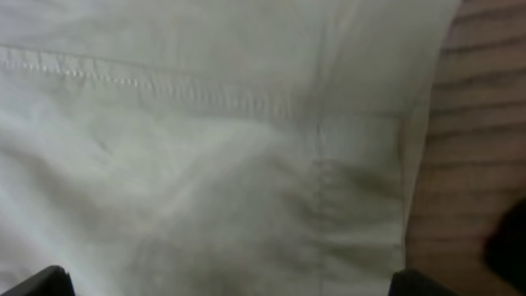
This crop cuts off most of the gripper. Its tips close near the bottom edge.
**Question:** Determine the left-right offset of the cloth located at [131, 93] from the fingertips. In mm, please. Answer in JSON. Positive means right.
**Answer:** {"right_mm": -43}

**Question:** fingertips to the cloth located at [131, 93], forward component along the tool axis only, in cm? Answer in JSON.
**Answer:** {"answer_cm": 9.6}

